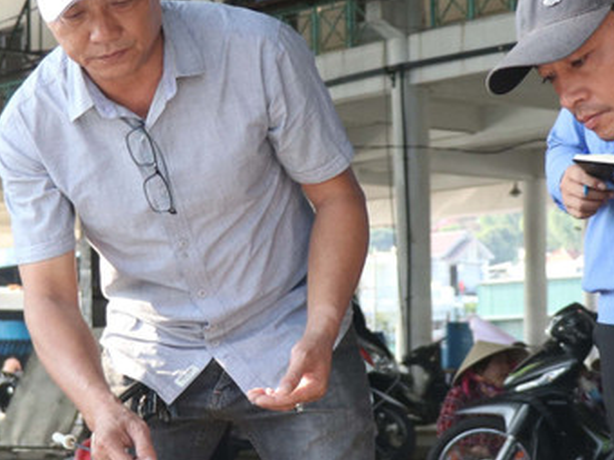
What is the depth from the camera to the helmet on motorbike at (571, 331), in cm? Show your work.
Edge pixels: (578, 302), (579, 360)
Physical span across the line of sight ≈ 30.7 cm
Apparent span = √((579 − 578)² + (360 − 302)²) = 58 px
Focal length ≈ 1650 px
Distance from the camera = focal length × physical span / apparent span = 1650 × 30.7 / 58 = 873.4 cm
